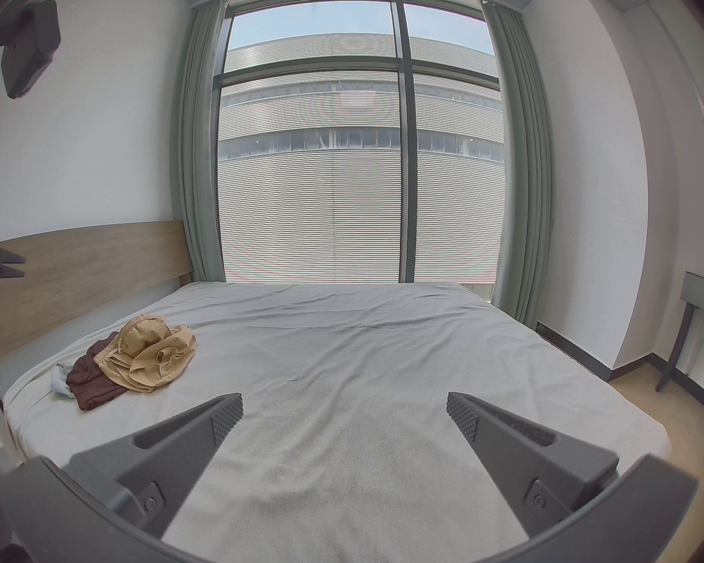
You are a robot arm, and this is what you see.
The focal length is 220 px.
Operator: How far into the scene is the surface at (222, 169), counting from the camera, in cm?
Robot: 142.4 centimeters.
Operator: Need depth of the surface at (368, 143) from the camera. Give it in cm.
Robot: 142.7 centimeters.
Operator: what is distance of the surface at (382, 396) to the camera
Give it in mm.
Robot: 472 millimeters.
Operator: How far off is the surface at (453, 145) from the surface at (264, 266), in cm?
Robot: 164.9 centimeters.
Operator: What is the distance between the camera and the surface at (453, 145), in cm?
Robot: 133.9 centimeters.
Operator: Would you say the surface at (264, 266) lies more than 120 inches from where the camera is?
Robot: Nope.
